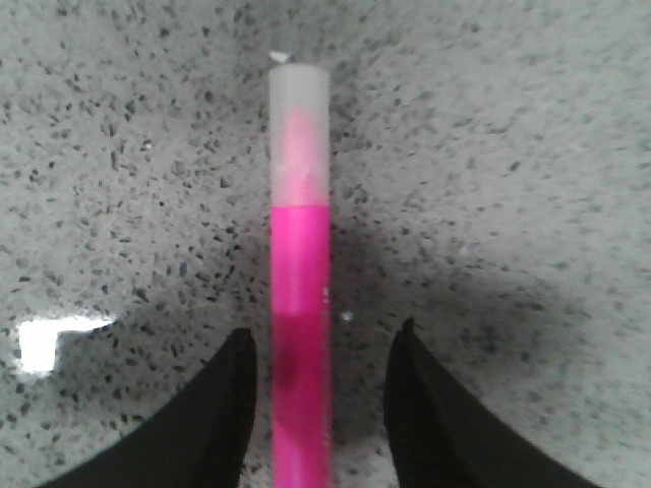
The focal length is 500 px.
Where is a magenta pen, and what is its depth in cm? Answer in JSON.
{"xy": [300, 306], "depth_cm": 11.7}
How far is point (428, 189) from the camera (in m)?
0.143
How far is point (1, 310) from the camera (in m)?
0.127
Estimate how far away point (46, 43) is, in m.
0.127
